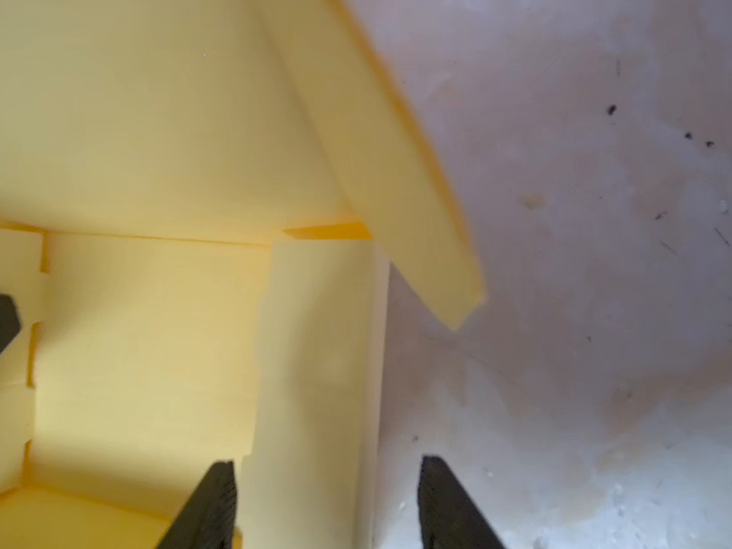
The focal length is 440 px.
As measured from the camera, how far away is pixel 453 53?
0.152 metres

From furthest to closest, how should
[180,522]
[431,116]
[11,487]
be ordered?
[11,487]
[431,116]
[180,522]

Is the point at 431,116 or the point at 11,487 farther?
the point at 11,487

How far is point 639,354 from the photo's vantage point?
13.7 cm

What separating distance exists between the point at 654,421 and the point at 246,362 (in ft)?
0.422

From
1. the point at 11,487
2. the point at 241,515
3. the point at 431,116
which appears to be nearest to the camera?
the point at 241,515

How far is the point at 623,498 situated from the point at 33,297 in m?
0.219

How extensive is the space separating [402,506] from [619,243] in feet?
0.341

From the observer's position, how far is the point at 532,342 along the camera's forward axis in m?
0.144

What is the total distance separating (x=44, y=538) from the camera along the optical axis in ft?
0.515

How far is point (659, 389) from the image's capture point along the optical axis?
13.6 centimetres

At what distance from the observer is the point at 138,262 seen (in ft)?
0.555

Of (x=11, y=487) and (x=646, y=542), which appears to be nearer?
(x=646, y=542)

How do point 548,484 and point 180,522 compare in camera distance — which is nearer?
point 180,522

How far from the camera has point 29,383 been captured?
176 millimetres

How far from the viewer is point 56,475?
0.177 meters

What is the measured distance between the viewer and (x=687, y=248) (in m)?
0.135

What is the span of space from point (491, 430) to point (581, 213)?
0.069 m

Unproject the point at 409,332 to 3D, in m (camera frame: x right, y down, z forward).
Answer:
(0.014, 0.018, 0.153)

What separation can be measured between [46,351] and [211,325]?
0.079 m

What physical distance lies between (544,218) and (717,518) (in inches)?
3.44

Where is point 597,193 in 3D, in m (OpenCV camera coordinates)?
(0.070, -0.024, 0.140)

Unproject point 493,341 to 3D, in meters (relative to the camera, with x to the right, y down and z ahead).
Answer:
(0.040, 0.019, 0.146)
